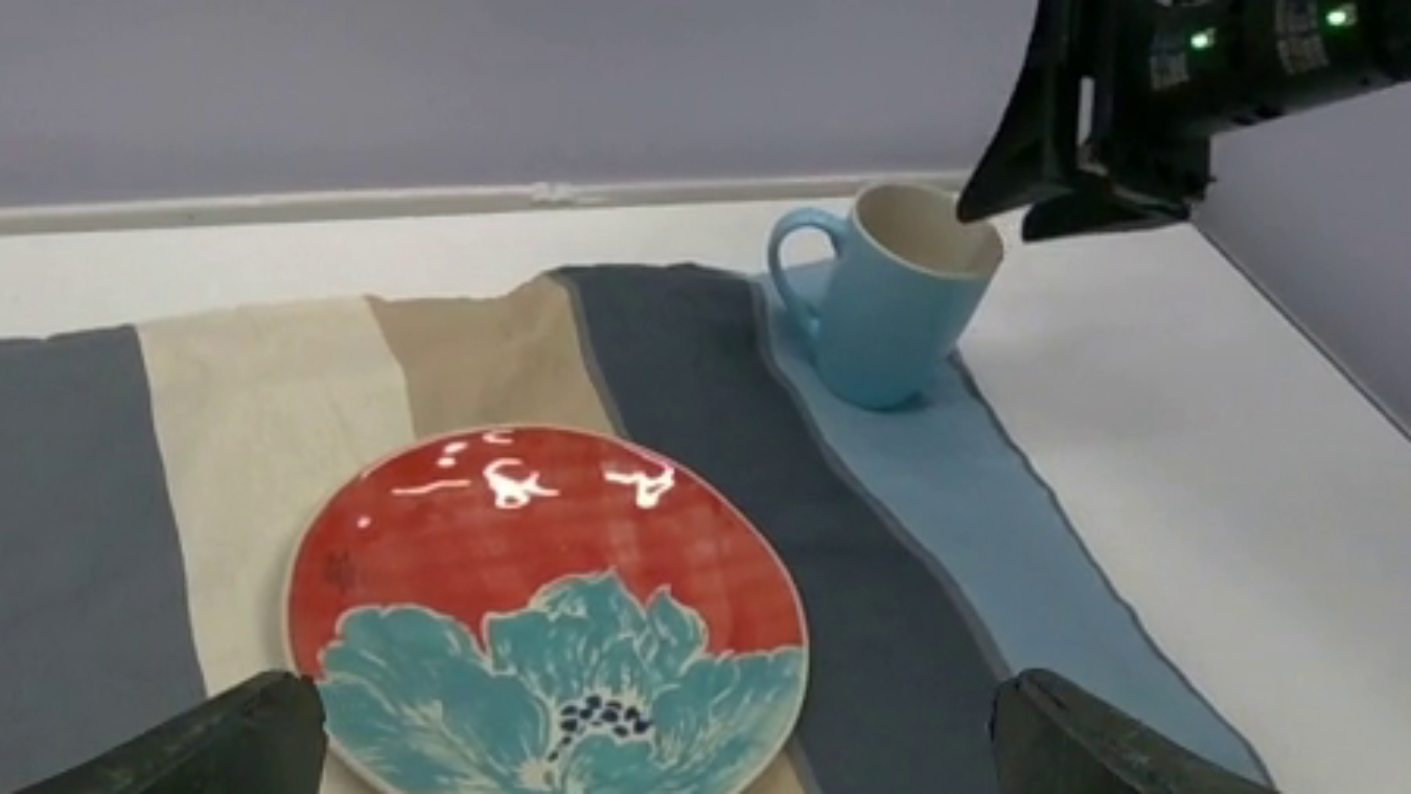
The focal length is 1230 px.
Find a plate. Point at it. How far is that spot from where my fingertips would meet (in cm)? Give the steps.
Where the fingertips would meet: pixel (656, 685), depth ~ 14.9 cm
Plate: pixel (553, 641), depth ~ 52.2 cm
Forward = object depth - fingertip depth = 52.2 - 14.9 = 37.3 cm
Right of the fingertips ~ -5.9 cm
Down from the fingertips ~ 2.2 cm
Distance = sqrt(forward**2 + right**2 + down**2) = sqrt(37.3**2 + (-5.9)**2 + 2.2**2) = 37.8 cm
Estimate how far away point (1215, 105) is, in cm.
50.4
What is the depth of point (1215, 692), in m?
0.61
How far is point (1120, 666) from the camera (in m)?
0.60
